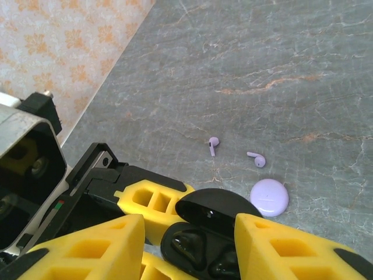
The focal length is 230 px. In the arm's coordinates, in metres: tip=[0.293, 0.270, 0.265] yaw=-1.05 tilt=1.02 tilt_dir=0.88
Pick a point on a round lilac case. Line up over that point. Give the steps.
Round lilac case: at (269, 196)
Where the gripper would land: (211, 228)
Error right in the image ≈ -0.006 m (measured parallel to the ground, though from here the point appears right of the landing spot)
Error up in the image ≈ 0.055 m
Image right, in the arm's axes = (cos(yaw), sin(yaw)) = (cos(-1.05), sin(-1.05)) = (0.498, -0.867)
Image up, in the arm's axes = (-sin(yaw), cos(yaw)) = (0.867, 0.498)
Move = error right * image right + error up * image up = -0.006 * (0.498, -0.867) + 0.055 * (0.867, 0.498) = (0.045, 0.033) m
Target = tip + move = (0.293, 0.270) + (0.045, 0.033) = (0.338, 0.303) m
Length of the move = sqrt(0.045^2 + 0.033^2) = 0.056 m
Lined up already (within 0.02 m)? 0.056 >= 0.02, so no
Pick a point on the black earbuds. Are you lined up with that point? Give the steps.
Black earbuds: at (185, 247)
Where the gripper would land: (211, 228)
Error right in the image ≈ -0.010 m
Error up in the image ≈ -0.008 m
Image right, in the arm's axes = (cos(yaw), sin(yaw)) = (cos(-1.05), sin(-1.05)) = (0.498, -0.867)
Image up, in the arm's axes = (-sin(yaw), cos(yaw)) = (0.867, 0.498)
Move = error right * image right + error up * image up = -0.010 * (0.498, -0.867) + (-0.008) * (0.867, 0.498) = (-0.012, 0.005) m
Target = tip + move = (0.293, 0.270) + (-0.012, 0.005) = (0.281, 0.275) m
Length of the move = sqrt((-0.012)^2 + 0.005^2) = 0.013 m
Lined up (within 0.02 m)? 0.013 < 0.02, so yes
